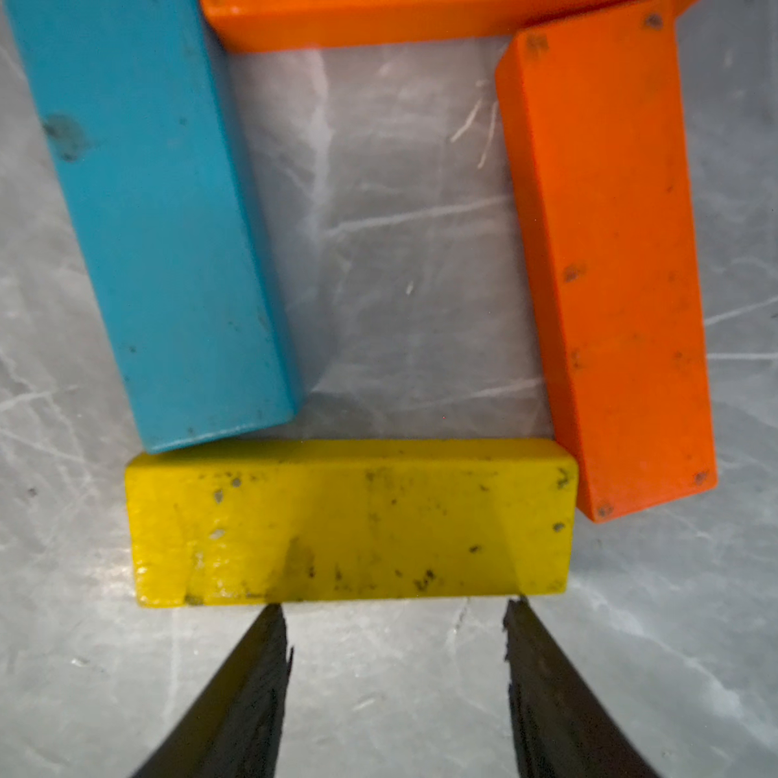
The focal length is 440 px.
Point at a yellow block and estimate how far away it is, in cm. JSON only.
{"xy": [258, 520], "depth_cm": 8.8}
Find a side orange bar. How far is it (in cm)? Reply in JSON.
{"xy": [587, 71], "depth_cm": 7.8}
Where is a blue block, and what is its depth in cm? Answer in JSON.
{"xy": [124, 63], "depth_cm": 7.1}
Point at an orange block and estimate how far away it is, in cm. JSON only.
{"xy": [258, 25], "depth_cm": 7.6}
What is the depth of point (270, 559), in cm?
9.0
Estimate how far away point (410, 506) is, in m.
0.09
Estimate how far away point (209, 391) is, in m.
0.08
